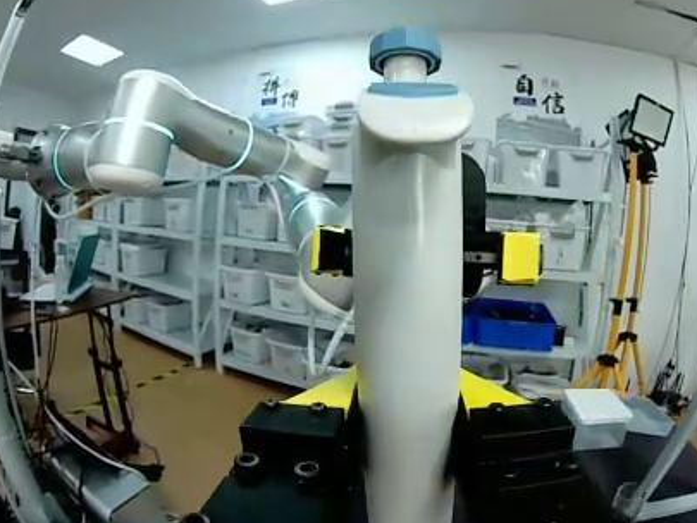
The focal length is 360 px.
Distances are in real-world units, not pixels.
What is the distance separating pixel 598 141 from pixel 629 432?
215.2 cm

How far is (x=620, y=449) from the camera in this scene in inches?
16.76

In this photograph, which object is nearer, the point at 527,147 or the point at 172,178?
the point at 527,147

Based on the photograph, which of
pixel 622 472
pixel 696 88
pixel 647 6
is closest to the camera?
pixel 622 472

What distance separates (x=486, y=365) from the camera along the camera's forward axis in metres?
2.07

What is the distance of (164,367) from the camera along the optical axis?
7.683 feet

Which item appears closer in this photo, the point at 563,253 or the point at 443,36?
the point at 563,253

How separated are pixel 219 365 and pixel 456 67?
269.9 cm

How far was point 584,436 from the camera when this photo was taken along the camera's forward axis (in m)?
0.45

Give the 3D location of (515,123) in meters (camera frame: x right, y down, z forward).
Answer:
(1.083, -0.921, 2.092)

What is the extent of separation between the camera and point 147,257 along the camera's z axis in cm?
282.8

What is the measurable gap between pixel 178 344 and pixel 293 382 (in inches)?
41.86

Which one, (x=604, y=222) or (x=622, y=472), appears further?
(x=604, y=222)

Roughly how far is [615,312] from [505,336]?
58.0 centimetres

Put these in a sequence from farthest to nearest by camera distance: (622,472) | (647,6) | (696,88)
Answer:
(696,88), (647,6), (622,472)

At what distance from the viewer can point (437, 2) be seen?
189.7 cm

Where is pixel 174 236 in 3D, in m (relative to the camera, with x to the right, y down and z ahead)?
(-1.283, -0.163, 2.442)

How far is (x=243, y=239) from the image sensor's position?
7.354 feet

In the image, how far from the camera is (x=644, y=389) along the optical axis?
159.1cm

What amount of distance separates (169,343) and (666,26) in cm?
429.7

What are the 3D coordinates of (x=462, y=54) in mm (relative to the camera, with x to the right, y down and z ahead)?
(763, -1483, 2192)

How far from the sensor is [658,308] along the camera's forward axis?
1.80 metres

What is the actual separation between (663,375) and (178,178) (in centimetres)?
387.9
